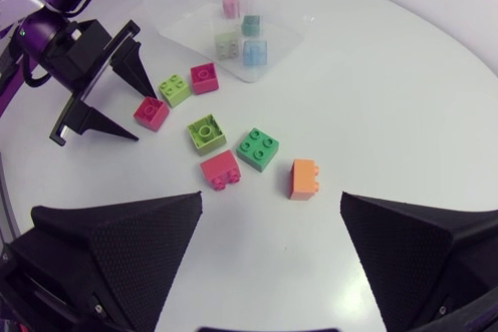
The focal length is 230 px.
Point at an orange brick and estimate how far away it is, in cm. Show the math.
Location: (303, 180)
Opposite edges: (289, 179), (316, 180)
Size in pixels = sqrt((316 - 289)^2 + (180 - 179)^2) = 27 px
Real size ≈ 2.4 cm
Depth = focal length * real size / size in pixels = 230 * 2.4 / 27 = 20.4 cm
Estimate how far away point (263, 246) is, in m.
0.199
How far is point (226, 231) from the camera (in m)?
0.204
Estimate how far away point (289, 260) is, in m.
0.194
